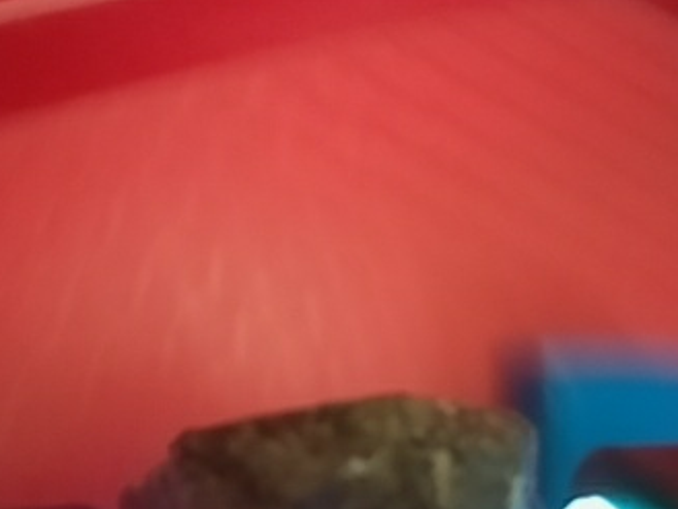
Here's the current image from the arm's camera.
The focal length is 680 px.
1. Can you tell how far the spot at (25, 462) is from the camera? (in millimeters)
110 millimeters
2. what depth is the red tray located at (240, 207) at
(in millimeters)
123 millimeters
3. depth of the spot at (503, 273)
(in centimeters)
13.1 centimeters
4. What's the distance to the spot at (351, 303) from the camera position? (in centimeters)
12.5 centimeters
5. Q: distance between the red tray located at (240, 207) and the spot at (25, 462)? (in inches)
2.2 inches
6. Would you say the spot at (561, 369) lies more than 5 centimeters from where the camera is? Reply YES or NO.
YES
